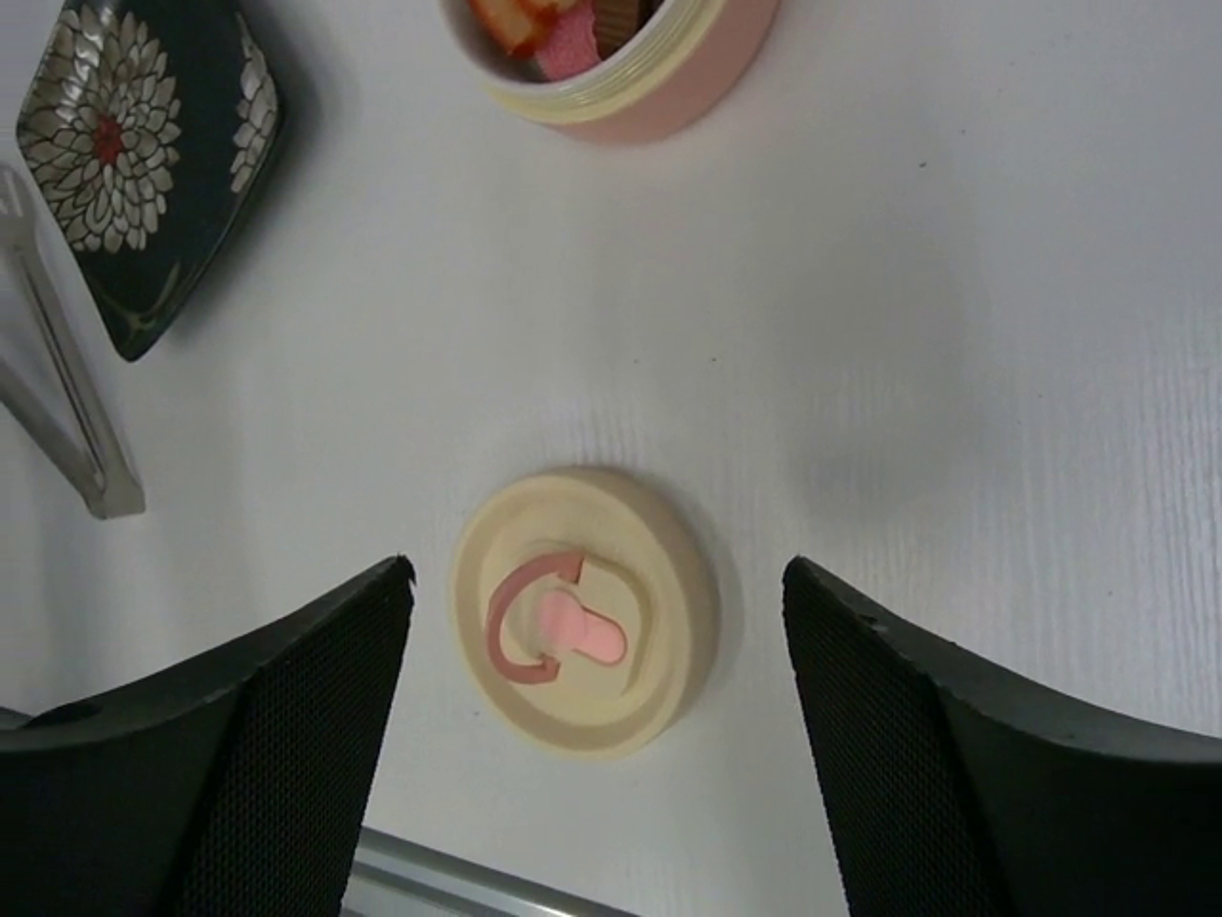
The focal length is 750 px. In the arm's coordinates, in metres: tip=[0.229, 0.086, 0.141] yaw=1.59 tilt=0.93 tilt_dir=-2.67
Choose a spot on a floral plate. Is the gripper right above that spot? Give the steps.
Floral plate: pixel (149, 119)
Spot straight below the gripper: (787, 502)
Gap right in the picture ≈ -0.362 m
Gap up in the picture ≈ 0.196 m
Picture right, in the arm's axes = (cos(yaw), sin(yaw)) = (cos(1.59), sin(1.59)) = (-0.019, 1.000)
Picture up, in the arm's axes = (-sin(yaw), cos(yaw)) = (-1.000, -0.019)
Move = gap right × picture right + gap up × picture up = -0.362 × (-0.019, 1.000) + 0.196 × (-1.000, -0.019) = (-0.189, -0.366) m
Goal = tip + move = (0.229, 0.086) + (-0.189, -0.366) = (0.040, -0.280) m
Length of the move = √((-0.189)² + (-0.366)²) = 0.412 m
Lined up (within 0.02 m)? 0.412 ≥ 0.02, so no
